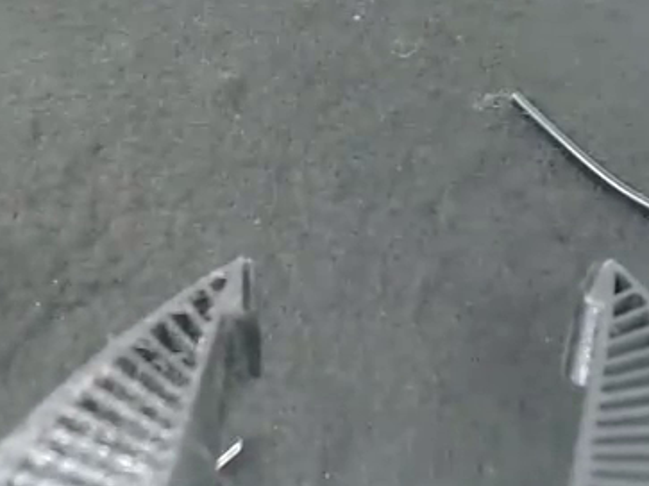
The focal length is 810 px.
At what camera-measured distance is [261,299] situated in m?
0.202

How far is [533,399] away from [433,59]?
0.321 feet

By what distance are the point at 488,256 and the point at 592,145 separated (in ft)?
0.137

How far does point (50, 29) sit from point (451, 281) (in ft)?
0.486

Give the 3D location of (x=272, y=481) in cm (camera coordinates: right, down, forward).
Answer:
(-1.1, 5.2, 18.4)

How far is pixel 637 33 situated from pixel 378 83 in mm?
73

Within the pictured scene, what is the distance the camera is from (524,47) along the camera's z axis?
224 millimetres

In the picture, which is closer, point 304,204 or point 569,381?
point 569,381

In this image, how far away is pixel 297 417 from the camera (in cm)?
18.9

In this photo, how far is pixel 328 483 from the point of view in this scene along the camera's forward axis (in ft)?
0.597

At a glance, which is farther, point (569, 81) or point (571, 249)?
point (569, 81)

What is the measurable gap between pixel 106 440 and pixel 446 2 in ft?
0.582

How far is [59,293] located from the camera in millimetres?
210

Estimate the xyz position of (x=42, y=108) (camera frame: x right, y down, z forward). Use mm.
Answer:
(-83, -40, 237)

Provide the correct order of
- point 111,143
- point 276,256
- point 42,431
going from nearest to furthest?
1. point 42,431
2. point 276,256
3. point 111,143

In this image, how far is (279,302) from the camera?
7.93 inches

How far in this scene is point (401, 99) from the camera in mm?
222

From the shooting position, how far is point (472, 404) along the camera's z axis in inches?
7.27

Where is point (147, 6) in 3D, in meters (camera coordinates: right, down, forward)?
(-0.055, -0.074, 0.250)

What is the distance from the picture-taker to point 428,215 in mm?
206

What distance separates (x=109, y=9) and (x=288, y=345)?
12.6 centimetres

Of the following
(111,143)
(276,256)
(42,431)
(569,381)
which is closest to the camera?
(42,431)
